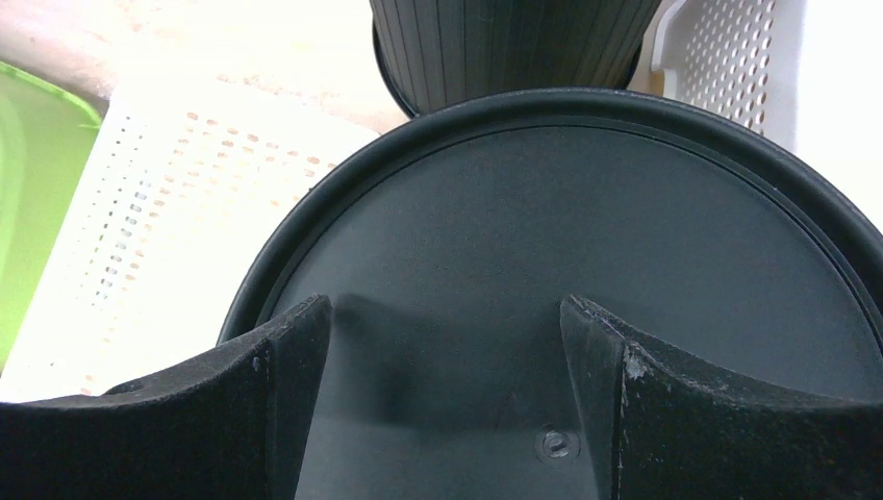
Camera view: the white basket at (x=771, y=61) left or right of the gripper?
right
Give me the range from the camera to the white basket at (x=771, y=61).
9 inches
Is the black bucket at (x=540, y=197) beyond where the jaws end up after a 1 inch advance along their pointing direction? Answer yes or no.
yes
